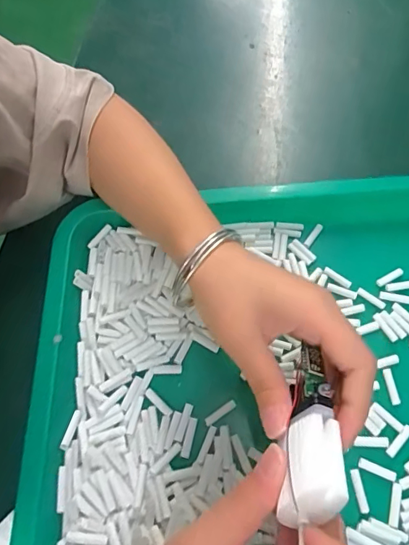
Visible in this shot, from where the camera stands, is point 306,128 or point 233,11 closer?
point 306,128

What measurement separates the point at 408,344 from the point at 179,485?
0.177m

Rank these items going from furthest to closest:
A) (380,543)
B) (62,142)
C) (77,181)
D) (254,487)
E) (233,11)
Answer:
(233,11)
(77,181)
(62,142)
(380,543)
(254,487)

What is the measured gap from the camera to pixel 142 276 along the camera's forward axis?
347 millimetres

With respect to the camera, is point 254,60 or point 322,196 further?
point 254,60

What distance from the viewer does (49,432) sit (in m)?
0.302

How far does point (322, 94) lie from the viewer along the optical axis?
1.360 feet

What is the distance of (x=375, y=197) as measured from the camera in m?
0.343

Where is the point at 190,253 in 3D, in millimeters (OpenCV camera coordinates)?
(-7, -13, 271)

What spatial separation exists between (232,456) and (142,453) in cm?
5.7

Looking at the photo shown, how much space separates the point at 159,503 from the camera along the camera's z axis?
0.298 metres

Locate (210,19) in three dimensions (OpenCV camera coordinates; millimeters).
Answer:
(6, -284, 463)

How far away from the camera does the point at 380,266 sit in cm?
34.2

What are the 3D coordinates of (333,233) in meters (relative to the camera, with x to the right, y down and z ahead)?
(0.106, -0.032, 0.357)

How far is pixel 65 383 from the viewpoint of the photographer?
31.5 cm

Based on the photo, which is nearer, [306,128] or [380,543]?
[380,543]

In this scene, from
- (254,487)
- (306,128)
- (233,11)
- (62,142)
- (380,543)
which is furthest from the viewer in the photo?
(233,11)

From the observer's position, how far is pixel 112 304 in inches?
13.36

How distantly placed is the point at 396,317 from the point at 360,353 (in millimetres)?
121

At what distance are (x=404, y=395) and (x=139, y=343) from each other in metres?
0.184

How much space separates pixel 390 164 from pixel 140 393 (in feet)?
0.910

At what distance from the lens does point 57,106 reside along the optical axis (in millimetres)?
304

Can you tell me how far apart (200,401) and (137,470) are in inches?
2.10
